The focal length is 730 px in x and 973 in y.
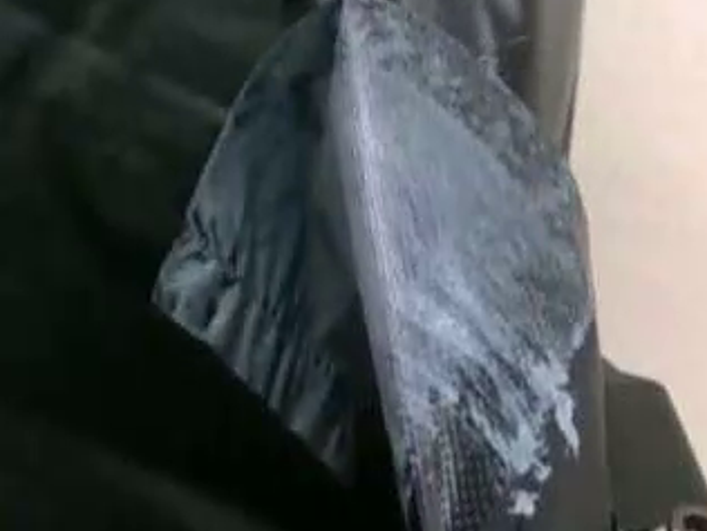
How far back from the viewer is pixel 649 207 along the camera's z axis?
0.239m

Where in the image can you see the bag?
(415, 337)

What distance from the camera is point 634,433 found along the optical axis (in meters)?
0.109

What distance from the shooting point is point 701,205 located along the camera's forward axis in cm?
23.3

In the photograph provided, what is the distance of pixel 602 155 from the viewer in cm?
24.3

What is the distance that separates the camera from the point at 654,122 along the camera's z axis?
0.237m

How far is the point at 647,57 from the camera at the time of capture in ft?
0.773

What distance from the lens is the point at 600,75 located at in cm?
24.2

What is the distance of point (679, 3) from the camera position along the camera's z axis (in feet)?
0.757
